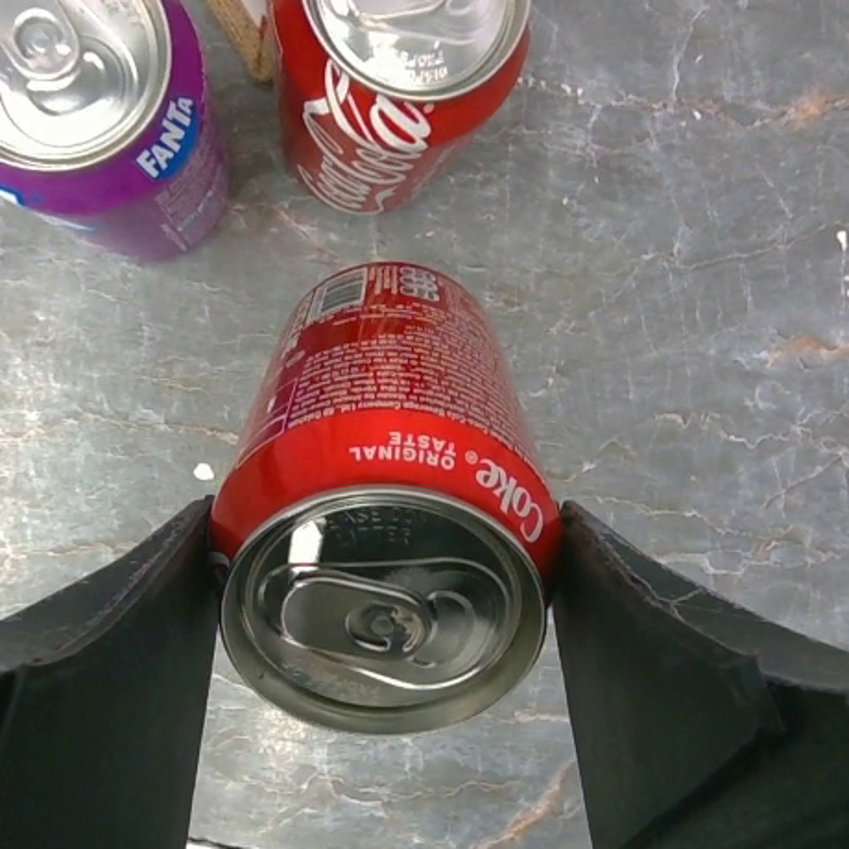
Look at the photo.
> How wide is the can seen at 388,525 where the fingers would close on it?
58 mm.
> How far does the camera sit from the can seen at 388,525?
111 mm.
